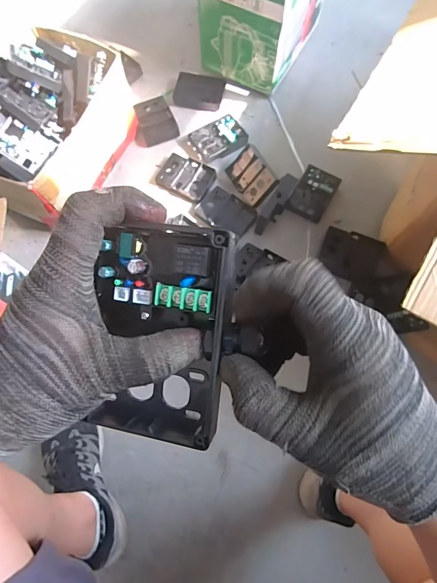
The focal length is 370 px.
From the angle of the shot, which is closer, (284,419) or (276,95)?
(284,419)

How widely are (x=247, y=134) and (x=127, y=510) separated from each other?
33.26 inches

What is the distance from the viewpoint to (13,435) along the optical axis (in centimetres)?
18.9

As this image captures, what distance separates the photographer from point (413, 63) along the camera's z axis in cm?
64.6

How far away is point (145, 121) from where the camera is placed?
35.18 inches

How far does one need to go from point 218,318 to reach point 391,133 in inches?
21.65

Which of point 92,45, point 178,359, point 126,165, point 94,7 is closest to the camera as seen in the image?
point 178,359

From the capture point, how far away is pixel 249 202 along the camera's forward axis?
2.768ft

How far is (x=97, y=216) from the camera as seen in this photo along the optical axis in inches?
7.57

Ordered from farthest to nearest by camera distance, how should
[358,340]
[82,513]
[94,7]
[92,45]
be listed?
[94,7]
[92,45]
[82,513]
[358,340]

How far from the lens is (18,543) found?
0.344 metres

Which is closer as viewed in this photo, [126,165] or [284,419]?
[284,419]

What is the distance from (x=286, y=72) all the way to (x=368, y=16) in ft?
1.151

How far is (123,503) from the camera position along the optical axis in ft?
2.256

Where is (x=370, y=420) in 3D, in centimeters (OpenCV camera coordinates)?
(6.9, 5.9, 17.0)

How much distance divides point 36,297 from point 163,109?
0.861 meters

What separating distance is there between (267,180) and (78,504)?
0.694 meters

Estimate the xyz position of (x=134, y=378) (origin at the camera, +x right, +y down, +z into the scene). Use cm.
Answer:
(-4.4, 4.6, 19.7)

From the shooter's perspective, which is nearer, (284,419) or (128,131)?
(284,419)

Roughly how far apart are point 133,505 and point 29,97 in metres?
0.770

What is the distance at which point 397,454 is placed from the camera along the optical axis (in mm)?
173

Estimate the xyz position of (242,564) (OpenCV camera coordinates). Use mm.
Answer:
(42, 481, 662)

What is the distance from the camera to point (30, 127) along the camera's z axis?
67.5 cm
